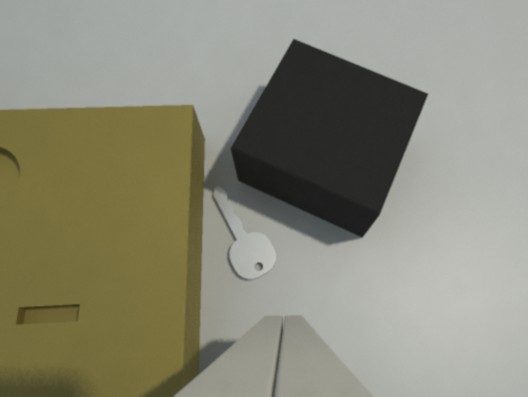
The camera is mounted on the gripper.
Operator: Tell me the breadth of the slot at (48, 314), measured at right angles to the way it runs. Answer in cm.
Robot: About 0.6cm.
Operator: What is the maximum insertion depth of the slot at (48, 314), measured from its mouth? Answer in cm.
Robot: About 0.5cm.
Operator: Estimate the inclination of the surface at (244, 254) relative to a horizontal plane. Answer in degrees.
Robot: About 0°.
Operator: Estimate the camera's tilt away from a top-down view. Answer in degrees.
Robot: About 18°.
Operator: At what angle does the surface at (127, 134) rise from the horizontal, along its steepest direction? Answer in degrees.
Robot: About 0°.
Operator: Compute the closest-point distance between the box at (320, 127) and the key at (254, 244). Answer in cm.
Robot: About 0.8cm.
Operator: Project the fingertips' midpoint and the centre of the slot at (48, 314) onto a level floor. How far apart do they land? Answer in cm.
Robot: About 8.5cm.
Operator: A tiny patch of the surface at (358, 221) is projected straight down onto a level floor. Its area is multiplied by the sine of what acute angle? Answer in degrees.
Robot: About 0°.
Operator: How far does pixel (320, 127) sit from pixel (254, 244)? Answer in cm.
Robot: About 6.3cm.
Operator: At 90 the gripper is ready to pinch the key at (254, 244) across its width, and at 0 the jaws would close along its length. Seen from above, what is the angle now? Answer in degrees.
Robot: About 61°.
